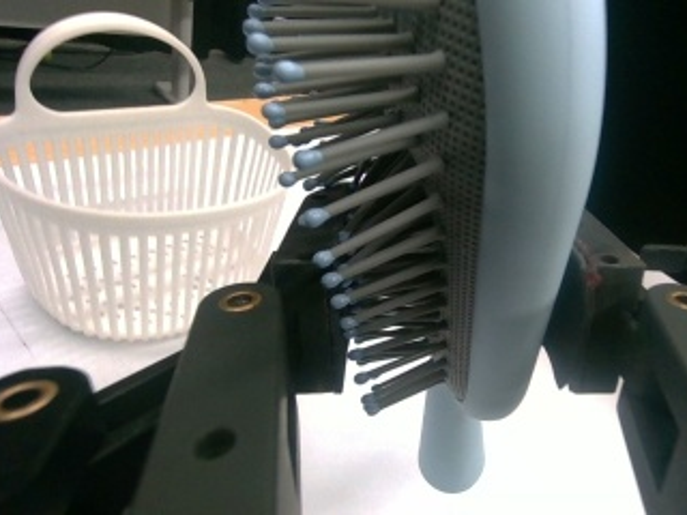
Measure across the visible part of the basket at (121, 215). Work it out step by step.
Actual size ~ 13.4 cm
Opposite edges: (24, 279), (205, 98)
Apparent size = sqrt((205 - 24)**2 + (279 - 98)**2) = 256 px
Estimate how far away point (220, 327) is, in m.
0.07
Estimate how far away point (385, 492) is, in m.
0.24
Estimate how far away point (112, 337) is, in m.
0.24
